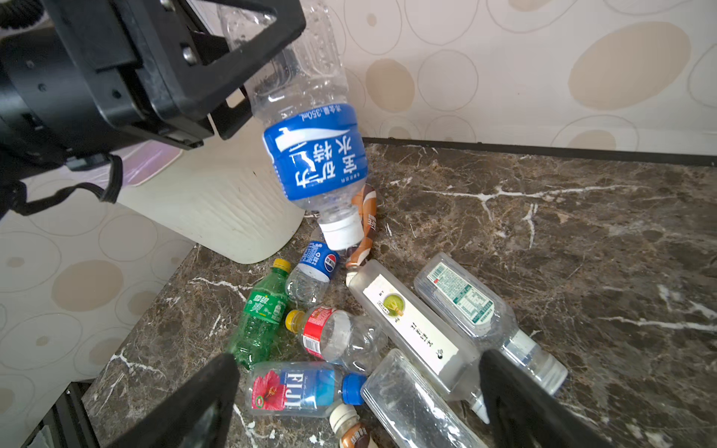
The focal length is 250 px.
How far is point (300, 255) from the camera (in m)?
0.486
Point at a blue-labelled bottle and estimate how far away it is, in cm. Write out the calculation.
Location: (297, 90)
Endpoints: (264, 140), (355, 115)
Apparent span = √((355 - 264)² + (140 - 115)²) = 94 px
Real span ≈ 6.1 cm
Depth = focal length × real span / apparent span = 250 × 6.1 / 94 = 16.2 cm
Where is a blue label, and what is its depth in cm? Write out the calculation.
Location: (314, 143)
Endpoints: (274, 168), (360, 135)
Apparent span = √((360 - 274)² + (168 - 135)²) = 92 px
Real span ≈ 6.1 cm
Depth = focal length × real span / apparent span = 250 × 6.1 / 92 = 16.6 cm
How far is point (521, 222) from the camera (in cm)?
36.2
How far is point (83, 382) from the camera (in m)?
0.549
